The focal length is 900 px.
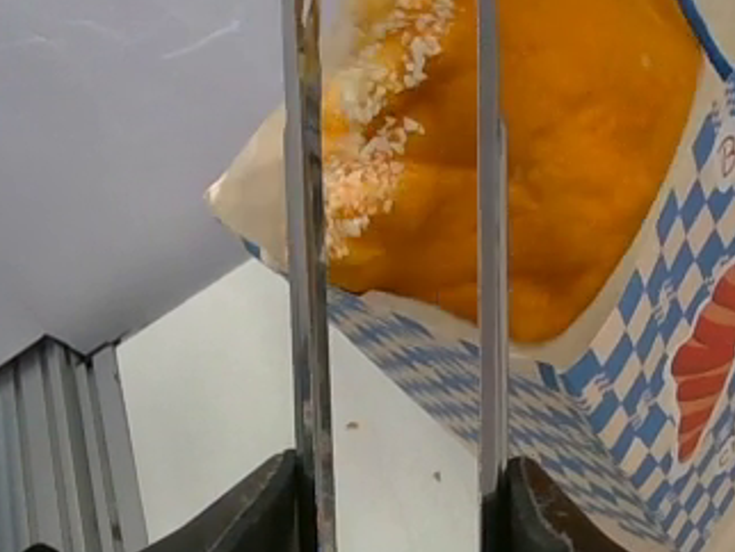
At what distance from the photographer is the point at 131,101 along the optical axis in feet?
2.067

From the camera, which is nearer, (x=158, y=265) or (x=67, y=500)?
(x=67, y=500)

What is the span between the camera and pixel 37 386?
76.0 cm

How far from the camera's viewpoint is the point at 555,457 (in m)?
0.272

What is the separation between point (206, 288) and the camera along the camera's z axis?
722mm

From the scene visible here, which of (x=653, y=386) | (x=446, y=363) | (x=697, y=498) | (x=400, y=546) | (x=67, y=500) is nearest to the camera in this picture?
(x=653, y=386)

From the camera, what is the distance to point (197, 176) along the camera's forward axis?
2.256 ft

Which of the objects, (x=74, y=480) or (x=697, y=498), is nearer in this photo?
(x=697, y=498)

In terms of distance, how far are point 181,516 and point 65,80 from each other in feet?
0.972

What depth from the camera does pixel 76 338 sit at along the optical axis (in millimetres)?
769

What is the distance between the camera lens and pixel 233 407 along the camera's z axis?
0.641 m

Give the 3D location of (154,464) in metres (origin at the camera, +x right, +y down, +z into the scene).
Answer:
(-0.154, 0.137, 0.651)

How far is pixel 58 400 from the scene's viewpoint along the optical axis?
740 millimetres

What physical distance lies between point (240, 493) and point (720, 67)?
0.575 feet

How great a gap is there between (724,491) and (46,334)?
1.932 ft

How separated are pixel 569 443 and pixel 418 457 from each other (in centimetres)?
29.8

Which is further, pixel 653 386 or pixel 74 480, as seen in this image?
pixel 74 480

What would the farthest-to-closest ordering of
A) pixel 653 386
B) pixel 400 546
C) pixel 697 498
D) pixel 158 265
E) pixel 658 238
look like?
pixel 158 265 > pixel 400 546 > pixel 697 498 > pixel 653 386 > pixel 658 238

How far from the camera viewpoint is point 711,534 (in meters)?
0.337

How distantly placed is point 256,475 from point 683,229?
149 millimetres

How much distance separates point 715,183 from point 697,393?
0.228 ft

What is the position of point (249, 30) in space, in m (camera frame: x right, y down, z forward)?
(-0.076, -0.160, 0.620)

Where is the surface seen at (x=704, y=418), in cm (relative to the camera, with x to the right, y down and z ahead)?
(11.0, 4.6, 28.2)
